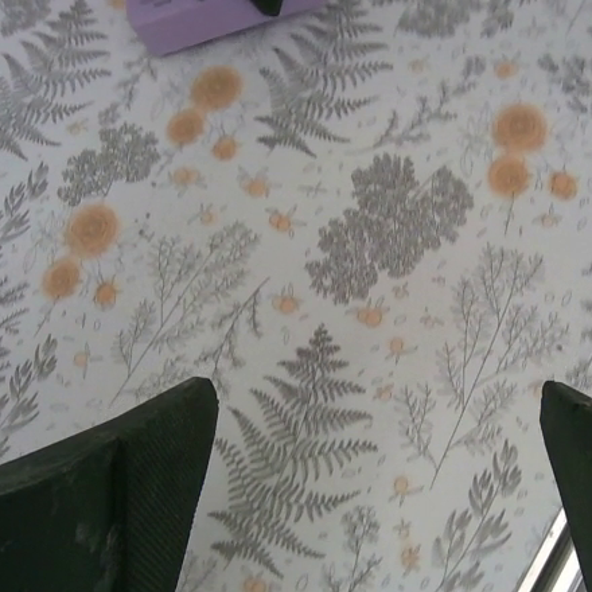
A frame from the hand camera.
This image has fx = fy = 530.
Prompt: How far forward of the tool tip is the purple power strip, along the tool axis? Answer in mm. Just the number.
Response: 345

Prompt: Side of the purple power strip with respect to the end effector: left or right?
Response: left

